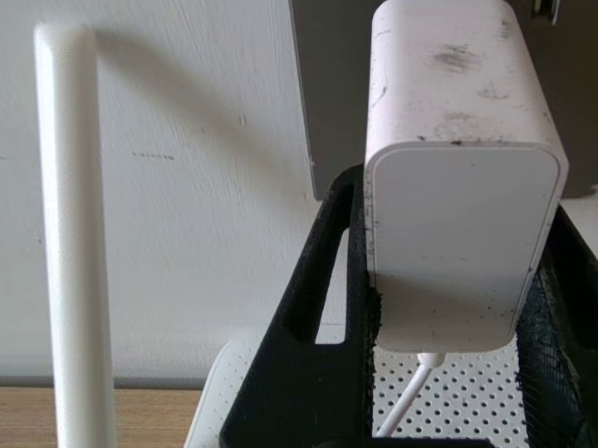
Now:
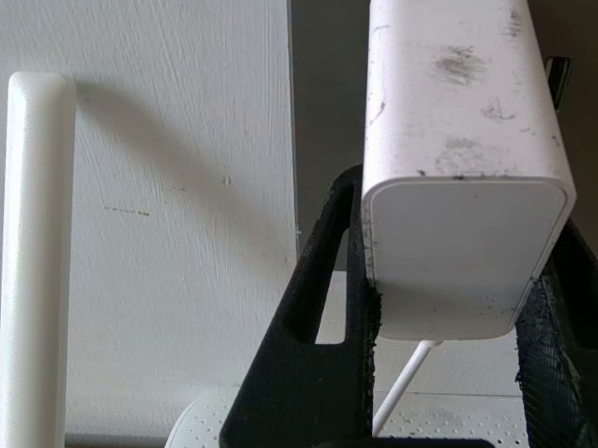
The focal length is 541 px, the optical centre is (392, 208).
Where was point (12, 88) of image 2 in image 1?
[38, 43]
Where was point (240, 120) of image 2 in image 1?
[249, 57]
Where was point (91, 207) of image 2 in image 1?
[121, 154]
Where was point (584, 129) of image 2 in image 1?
[581, 39]
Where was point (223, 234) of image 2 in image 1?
[243, 173]
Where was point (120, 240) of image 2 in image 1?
[150, 184]
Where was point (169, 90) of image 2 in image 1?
[180, 32]
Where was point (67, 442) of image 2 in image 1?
[122, 385]
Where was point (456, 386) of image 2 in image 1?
hidden
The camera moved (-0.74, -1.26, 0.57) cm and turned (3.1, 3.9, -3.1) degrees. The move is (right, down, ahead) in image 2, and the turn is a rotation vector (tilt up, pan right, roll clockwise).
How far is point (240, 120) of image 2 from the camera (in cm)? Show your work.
Match in image 1: (249, 57)
Lens distortion: small
Corrected for the turn = (249, 57) rotated by (-3.1, -3.9, 3.1) degrees = (219, 77)
Disparity in y = 77 - 120 = -43 px
Pixels from centre = 77 - 208 = -131 px
Depth = (focal length * move down - pixels from centre * move ahead) / disparity = (541 * (-1.26) - (-131) * 0.57) / (-43) = (-681.66 - (-74.67)) / (-43) = -606.99 / (-43) = 14.1 cm
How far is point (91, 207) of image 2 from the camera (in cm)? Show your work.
Match in image 1: (121, 154)
Lens distortion: small
Corrected for the turn = (121, 154) rotated by (-3.1, -3.9, 3.1) degrees = (77, 166)
Disparity in y = 166 - 207 = -41 px
Pixels from centre = 166 - 208 = -42 px
Depth = (focal length * move down - pixels from centre * move ahead) / disparity = (541 * (-1.26) - (-42) * 0.57) / (-41) = (-681.66 - (-23.94)) / (-41) = -657.72 / (-41) = 16.0 cm
